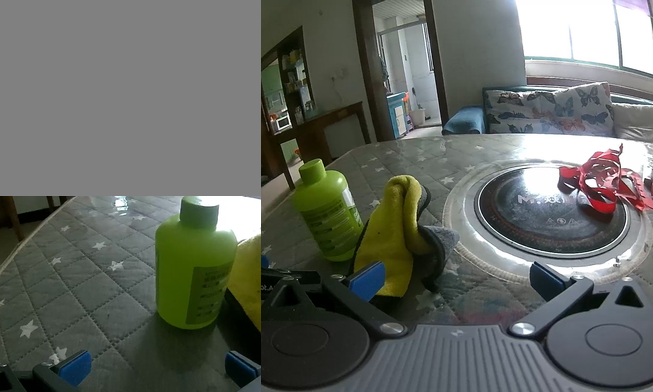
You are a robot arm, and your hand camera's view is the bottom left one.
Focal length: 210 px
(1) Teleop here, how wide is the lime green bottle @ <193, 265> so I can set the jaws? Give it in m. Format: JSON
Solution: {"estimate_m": 0.061}
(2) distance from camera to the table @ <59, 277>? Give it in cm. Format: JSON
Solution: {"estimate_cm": 26.9}
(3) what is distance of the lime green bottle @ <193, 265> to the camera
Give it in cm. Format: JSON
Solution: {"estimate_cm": 14.5}
